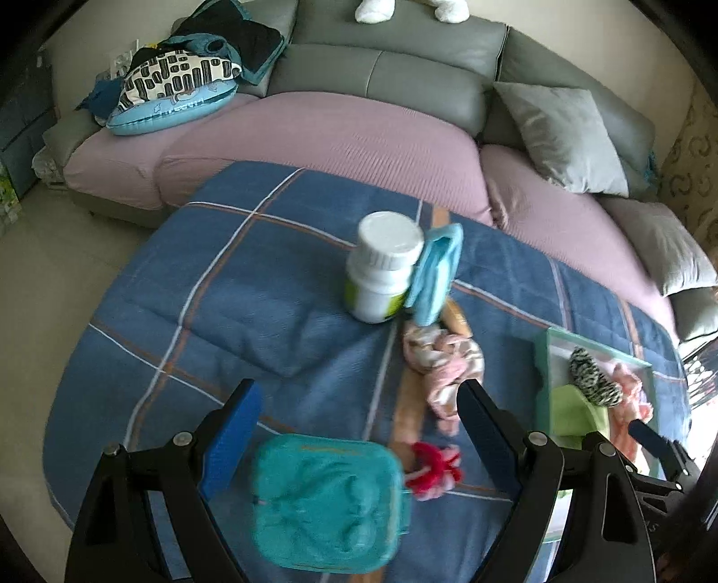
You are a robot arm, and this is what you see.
which farther the teal embossed pouch at [327, 502] vs the glossy white plastic bottle at [381, 268] = The glossy white plastic bottle
camera-to-pixel [139, 268] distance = 248 mm
depth at pixel [320, 280] = 278 mm
nearest to cam (pixel [351, 456]|pixel [258, 186]) = Pixel [351, 456]
distance camera to pixel [217, 344] = 228 mm
pixel [555, 398] camera depth = 231 mm
pixel [476, 396] z-depth = 97 mm
